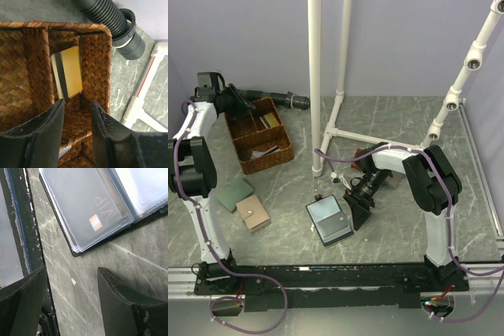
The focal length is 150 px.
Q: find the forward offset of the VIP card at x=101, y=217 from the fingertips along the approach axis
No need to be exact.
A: 0.01 m
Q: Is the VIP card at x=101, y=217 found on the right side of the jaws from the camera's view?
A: Yes
